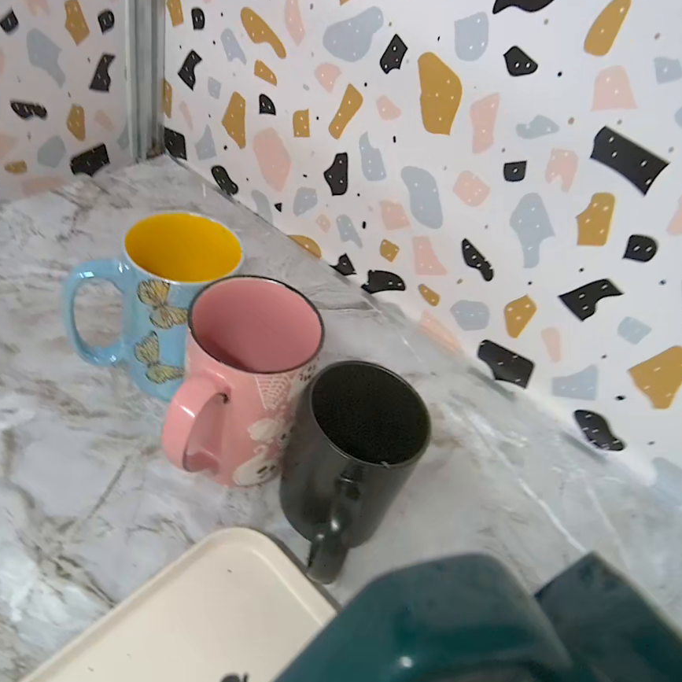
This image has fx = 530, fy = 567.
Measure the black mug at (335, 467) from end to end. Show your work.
True size ≈ 12.0 cm
Endpoints: (298, 531), (393, 373)
Apparent size = √((393 − 298)² + (531 − 373)²) = 184 px
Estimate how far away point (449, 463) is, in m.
0.441
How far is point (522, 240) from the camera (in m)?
0.471
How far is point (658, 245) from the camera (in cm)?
40.6
